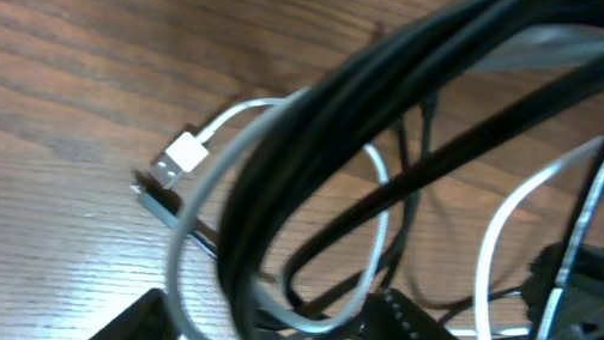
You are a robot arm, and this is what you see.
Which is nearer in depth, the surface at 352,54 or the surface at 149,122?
surface at 149,122

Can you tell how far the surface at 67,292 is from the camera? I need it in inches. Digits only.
6.8

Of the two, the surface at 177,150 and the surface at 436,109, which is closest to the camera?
surface at 177,150

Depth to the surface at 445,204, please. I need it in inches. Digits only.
9.3

